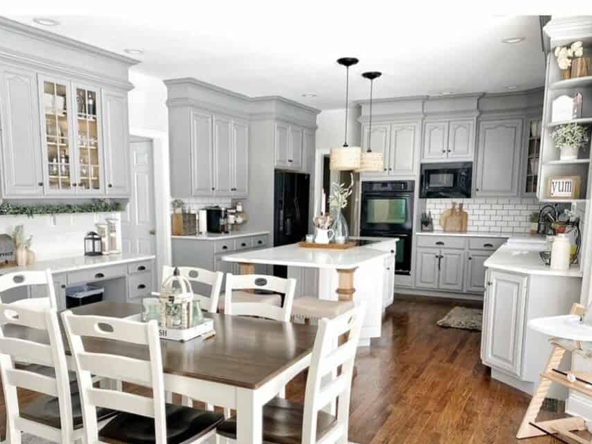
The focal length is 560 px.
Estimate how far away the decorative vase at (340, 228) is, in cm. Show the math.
Opposite edges: (339, 209), (339, 244)
Physical span: about 32.9 cm
Apparent span = 244 - 209 = 35 px
Distance from the camera = focal length * physical span / apparent span = 560 * 32.9 / 35 = 526.4 cm
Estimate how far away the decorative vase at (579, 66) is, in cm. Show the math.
Opposite edges: (579, 57), (579, 77)
Physical span: about 12.9 cm
Apparent span = 77 - 57 = 20 px
Distance from the camera = focal length * physical span / apparent span = 560 * 12.9 / 20 = 361.2 cm
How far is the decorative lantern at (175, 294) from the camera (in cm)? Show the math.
Opposite edges: (176, 267), (176, 328)
Physical span: about 25.9 cm
Apparent span = 328 - 267 = 61 px
Distance from the camera = focal length * physical span / apparent span = 560 * 25.9 / 61 = 237.8 cm
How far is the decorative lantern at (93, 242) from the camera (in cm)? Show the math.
Opposite edges: (93, 231), (93, 256)
Physical span: about 23.7 cm
Apparent span = 256 - 231 = 25 px
Distance from the camera = focal length * physical span / apparent span = 560 * 23.7 / 25 = 530.9 cm
